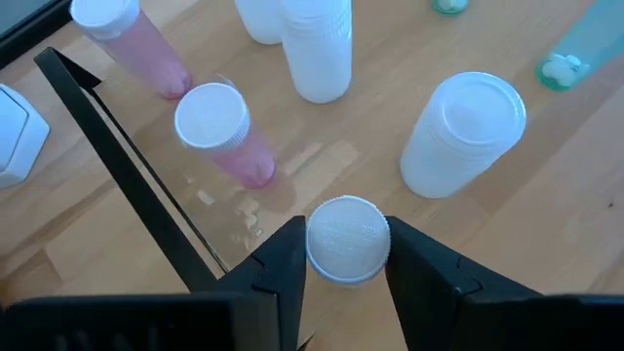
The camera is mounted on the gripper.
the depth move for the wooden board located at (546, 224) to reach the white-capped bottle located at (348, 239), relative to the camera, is closer
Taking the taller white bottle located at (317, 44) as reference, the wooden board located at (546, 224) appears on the right side in the photo.
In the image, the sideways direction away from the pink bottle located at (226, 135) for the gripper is right.
